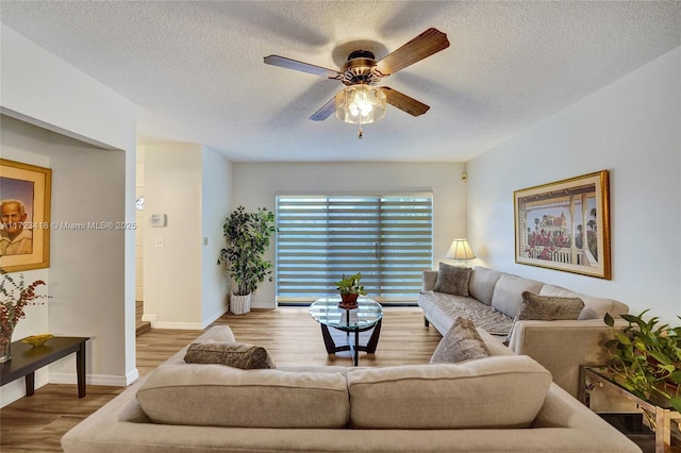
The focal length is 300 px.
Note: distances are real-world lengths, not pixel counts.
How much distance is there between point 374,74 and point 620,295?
2.42 metres

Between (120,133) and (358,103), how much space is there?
2.08 meters

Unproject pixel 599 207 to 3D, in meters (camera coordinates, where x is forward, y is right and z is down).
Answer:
(2.44, 2.07, -0.15)

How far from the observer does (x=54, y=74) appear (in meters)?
1.99

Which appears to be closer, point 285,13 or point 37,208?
point 285,13

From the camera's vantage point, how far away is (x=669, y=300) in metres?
1.94

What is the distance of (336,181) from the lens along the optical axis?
202 inches

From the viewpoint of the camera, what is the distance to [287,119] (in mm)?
3080

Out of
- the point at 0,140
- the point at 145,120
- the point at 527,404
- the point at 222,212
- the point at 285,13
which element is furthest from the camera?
the point at 222,212

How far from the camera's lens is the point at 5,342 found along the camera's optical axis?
206 cm

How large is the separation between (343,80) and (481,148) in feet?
9.82

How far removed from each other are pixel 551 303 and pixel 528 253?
1383mm

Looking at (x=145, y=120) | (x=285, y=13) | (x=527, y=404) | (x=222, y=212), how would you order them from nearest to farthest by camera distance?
(x=527, y=404) → (x=285, y=13) → (x=145, y=120) → (x=222, y=212)

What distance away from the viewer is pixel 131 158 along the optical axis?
2689 millimetres

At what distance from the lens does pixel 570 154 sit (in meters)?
2.76

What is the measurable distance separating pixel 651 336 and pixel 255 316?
4.30m

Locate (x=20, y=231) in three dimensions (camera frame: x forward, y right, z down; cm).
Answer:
(238, -249, 4)

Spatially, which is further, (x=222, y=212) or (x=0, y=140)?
(x=222, y=212)

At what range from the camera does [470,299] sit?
12.4ft

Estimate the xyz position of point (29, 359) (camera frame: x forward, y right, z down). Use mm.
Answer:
(2090, -2133, 915)

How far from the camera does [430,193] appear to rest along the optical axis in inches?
200

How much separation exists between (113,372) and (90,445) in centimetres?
215

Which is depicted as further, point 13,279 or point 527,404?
point 13,279
